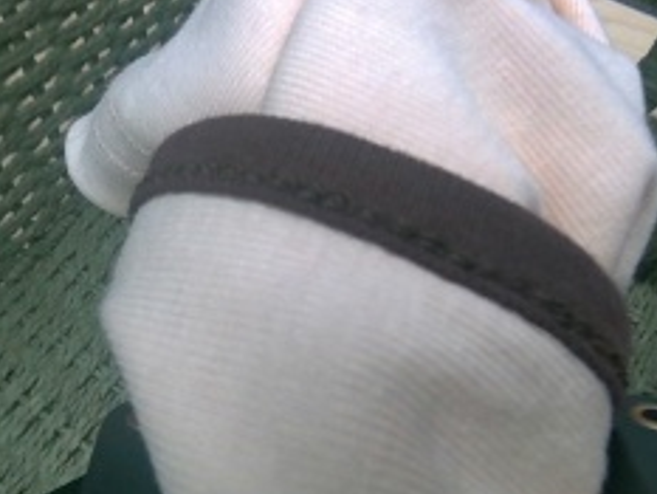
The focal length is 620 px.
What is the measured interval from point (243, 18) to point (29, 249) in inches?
8.06

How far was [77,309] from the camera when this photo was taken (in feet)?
0.753

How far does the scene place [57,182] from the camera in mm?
236

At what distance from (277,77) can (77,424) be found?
0.185 meters

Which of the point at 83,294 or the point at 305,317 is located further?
the point at 83,294

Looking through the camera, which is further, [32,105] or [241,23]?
[32,105]

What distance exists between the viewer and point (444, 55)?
6.3 centimetres

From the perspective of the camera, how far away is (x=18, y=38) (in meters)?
0.190

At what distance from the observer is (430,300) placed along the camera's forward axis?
55mm

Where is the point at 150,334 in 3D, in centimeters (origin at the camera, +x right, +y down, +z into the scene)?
(-1.7, 0.8, 5.9)

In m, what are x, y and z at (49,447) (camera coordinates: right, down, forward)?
(-0.095, 0.068, 0.203)

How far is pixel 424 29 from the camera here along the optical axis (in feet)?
0.206

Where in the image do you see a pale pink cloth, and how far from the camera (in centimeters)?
(384, 362), 5.4 centimeters

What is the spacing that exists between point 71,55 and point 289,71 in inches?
7.08

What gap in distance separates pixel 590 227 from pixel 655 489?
0.097ft

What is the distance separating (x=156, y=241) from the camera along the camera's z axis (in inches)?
2.41

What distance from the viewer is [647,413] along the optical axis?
0.263 feet

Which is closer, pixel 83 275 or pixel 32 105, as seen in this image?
pixel 32 105
